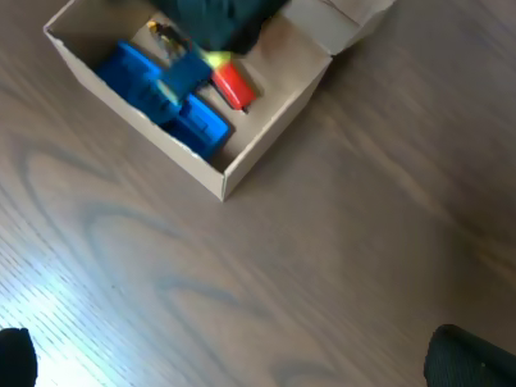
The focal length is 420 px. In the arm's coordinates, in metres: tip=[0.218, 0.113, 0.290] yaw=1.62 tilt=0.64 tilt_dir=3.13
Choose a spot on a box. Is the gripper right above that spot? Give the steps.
Box: pixel (330, 16)
Going straight down, the gripper lands at: (213, 309)
Gap right in the picture ≈ 0.119 m
Gap up in the picture ≈ 0.299 m
Picture right, in the arm's axes = (cos(yaw), sin(yaw)) = (cos(1.62), sin(1.62)) = (-0.049, 0.999)
Picture up, in the arm's axes = (-sin(yaw), cos(yaw)) = (-0.999, -0.049)
Move = gap right × picture right + gap up × picture up = 0.119 × (-0.049, 0.999) + 0.299 × (-0.999, -0.049) = (-0.305, 0.104) m
Target = tip + move = (0.218, 0.113) + (-0.305, 0.104) = (-0.087, 0.217) m
Distance to move = √((-0.305)² + 0.104²) = 0.322 m
Lined up (within 0.02 m)? 0.322 ≥ 0.02, so no
